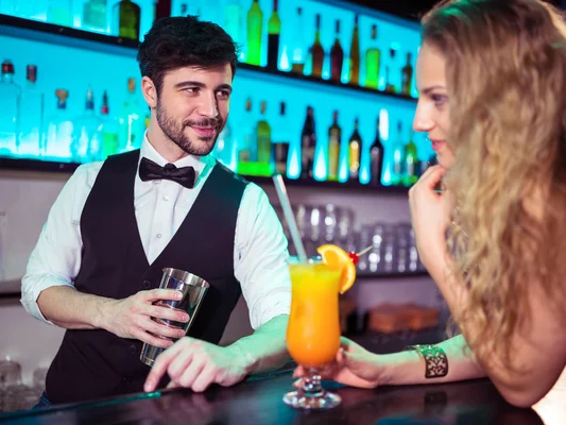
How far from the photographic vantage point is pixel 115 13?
93.5 inches

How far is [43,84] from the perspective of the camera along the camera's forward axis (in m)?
2.46

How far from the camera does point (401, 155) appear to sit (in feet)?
11.6

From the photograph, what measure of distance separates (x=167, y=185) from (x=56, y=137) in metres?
0.66

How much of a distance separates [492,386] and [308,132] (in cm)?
211

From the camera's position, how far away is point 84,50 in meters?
2.54

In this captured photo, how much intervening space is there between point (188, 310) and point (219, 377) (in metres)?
0.27

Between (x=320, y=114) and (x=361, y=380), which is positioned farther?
(x=320, y=114)

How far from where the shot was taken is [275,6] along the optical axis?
9.23ft

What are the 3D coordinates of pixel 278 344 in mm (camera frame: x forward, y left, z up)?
(1477, 10, -307)

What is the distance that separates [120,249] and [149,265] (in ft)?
0.32

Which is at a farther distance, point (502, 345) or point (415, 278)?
point (415, 278)

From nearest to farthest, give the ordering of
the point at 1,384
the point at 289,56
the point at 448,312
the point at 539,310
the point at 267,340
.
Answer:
the point at 539,310 → the point at 267,340 → the point at 1,384 → the point at 289,56 → the point at 448,312

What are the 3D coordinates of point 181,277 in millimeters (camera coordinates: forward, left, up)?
(1348, 216, -138)

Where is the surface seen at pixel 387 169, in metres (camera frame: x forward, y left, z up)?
(3.50, -0.57, 0.24)

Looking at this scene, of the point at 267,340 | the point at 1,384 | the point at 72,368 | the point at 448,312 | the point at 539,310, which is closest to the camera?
the point at 539,310

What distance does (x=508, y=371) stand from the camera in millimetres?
1041

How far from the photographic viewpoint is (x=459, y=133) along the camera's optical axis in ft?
3.70

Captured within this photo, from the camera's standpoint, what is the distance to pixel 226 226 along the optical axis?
6.34 ft

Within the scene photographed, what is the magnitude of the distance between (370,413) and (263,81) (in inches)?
84.4

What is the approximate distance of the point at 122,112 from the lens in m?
2.52

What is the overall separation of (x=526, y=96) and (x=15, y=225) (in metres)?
1.96
